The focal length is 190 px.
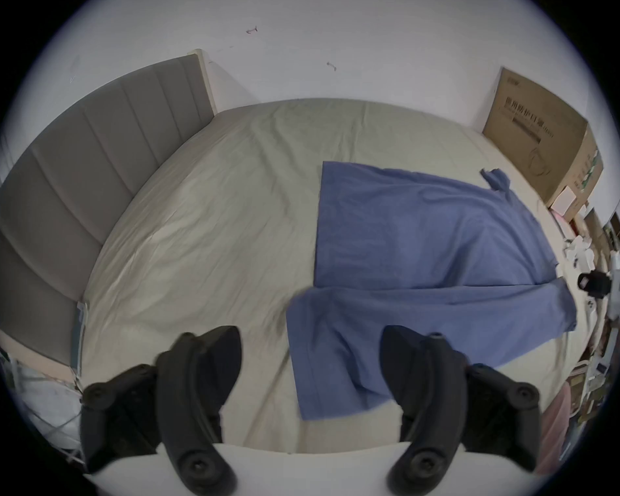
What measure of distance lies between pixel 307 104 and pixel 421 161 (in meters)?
0.520

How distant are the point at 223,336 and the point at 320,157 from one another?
0.356 metres

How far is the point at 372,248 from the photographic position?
0.738 feet

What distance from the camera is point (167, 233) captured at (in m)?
0.257

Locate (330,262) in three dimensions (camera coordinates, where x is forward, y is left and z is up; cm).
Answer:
(21.7, -2.5, -1.7)

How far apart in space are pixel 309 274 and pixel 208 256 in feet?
0.459

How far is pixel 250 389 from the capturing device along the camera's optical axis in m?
0.142

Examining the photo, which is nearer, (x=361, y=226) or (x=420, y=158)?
(x=361, y=226)

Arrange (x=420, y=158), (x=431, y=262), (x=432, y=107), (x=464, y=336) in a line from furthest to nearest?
(x=432, y=107) → (x=420, y=158) → (x=431, y=262) → (x=464, y=336)

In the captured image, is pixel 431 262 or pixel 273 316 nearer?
pixel 273 316

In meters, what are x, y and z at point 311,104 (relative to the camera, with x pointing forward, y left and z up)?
(0.595, -0.008, 0.565)

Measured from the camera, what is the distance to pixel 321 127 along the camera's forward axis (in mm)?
441

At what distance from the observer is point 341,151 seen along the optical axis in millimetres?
363

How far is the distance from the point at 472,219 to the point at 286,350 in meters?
0.348

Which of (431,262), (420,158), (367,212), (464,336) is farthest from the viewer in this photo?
(420,158)

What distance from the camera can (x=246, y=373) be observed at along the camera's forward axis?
0.499ft

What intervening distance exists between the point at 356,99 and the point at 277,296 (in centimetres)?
90.1

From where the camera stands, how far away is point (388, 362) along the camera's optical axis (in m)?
0.087

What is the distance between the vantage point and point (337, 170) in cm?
31.0

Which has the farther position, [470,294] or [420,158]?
[420,158]

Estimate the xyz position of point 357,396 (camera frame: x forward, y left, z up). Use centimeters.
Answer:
(13.3, -4.4, -13.8)

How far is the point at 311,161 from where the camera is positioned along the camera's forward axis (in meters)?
0.340

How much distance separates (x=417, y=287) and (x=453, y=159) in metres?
0.433
